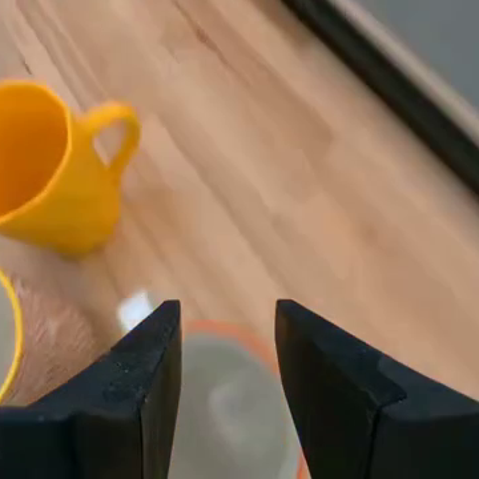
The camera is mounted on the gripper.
Q1. After the orange mug @ (23,166) and the pale patterned mug @ (229,393) trade places, the pale patterned mug @ (229,393) ends up on which side of where it started in the image, left or right?
[A] right [B] left
A1. B

Q2. Which way do you tap the orange mug @ (23,166), left or right in this view, to close the gap between it and the pale patterned mug @ (229,393)?
[A] left [B] right
A2. B

